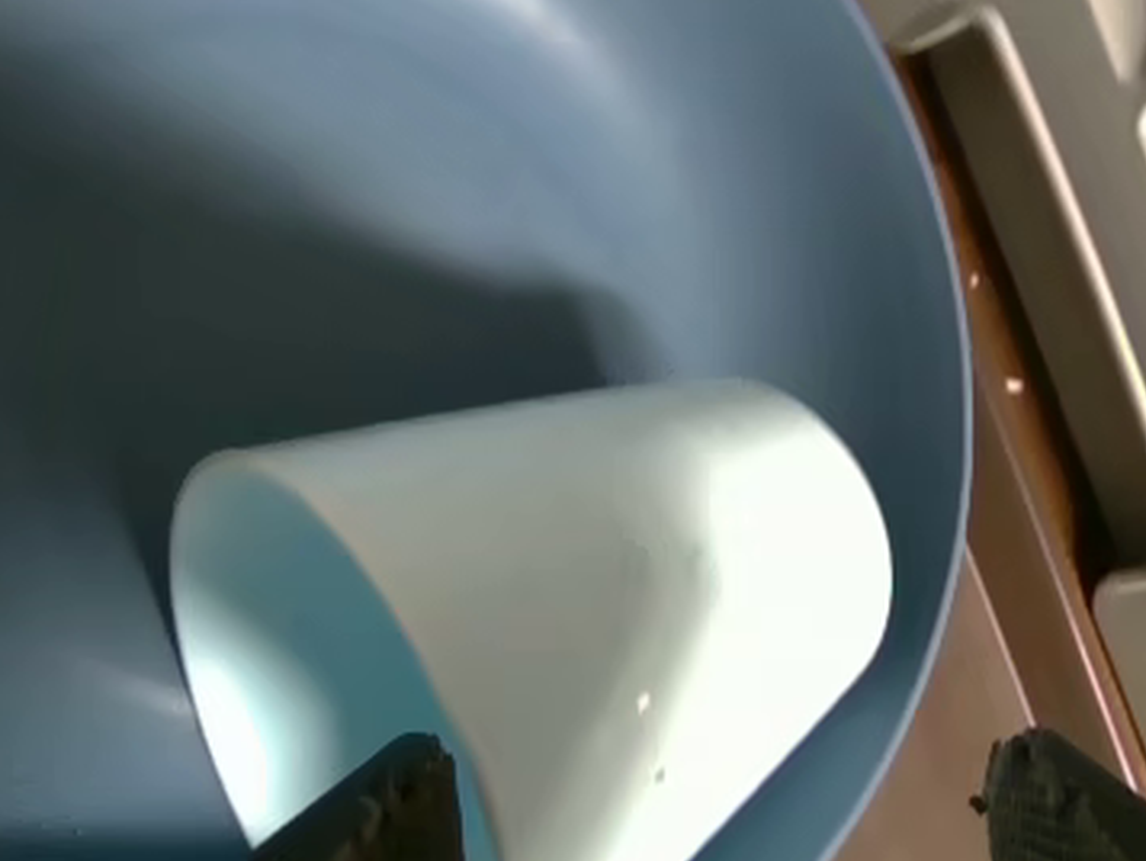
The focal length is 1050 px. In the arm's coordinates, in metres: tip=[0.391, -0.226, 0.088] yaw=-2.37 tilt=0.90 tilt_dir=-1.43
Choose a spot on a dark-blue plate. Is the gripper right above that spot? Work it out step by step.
Dark-blue plate: at (165, 155)
Where the gripper would land: (611, 767)
Error right in the picture ≈ -0.041 m
Error up in the picture ≈ 0.087 m
Picture right, in the arm's axes = (cos(yaw), sin(yaw)) = (cos(-2.37), sin(-2.37)) = (-0.717, -0.697)
Picture up, in the arm's axes = (-sin(yaw), cos(yaw)) = (0.697, -0.717)
Move = error right * picture right + error up * picture up = -0.041 * (-0.717, -0.697) + 0.087 * (0.697, -0.717) = (0.090, -0.034) m
Goal = tip + move = (0.391, -0.226) + (0.090, -0.034) = (0.481, -0.260) m
Length of the move = sqrt(0.090^2 + (-0.034)^2) = 0.096 m
Lined up (within 0.02 m)? 0.096 >= 0.02, so no
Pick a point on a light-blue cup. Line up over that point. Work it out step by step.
Light-blue cup: at (614, 608)
Where the gripper would land: (611, 767)
Error right in the picture ≈ 0.001 m
Error up in the picture ≈ 0.017 m
Picture right, in the arm's axes = (cos(yaw), sin(yaw)) = (cos(-2.37), sin(-2.37)) = (-0.717, -0.697)
Picture up, in the arm's axes = (-sin(yaw), cos(yaw)) = (0.697, -0.717)
Move = error right * picture right + error up * picture up = 0.001 * (-0.717, -0.697) + 0.017 * (0.697, -0.717) = (0.011, -0.013) m
Goal = tip + move = (0.391, -0.226) + (0.011, -0.013) = (0.402, -0.239) m
Length of the move = sqrt(0.011^2 + (-0.013)^2) = 0.017 m
Lined up to begin with (within 0.02 m)? 0.017 < 0.02, so yes
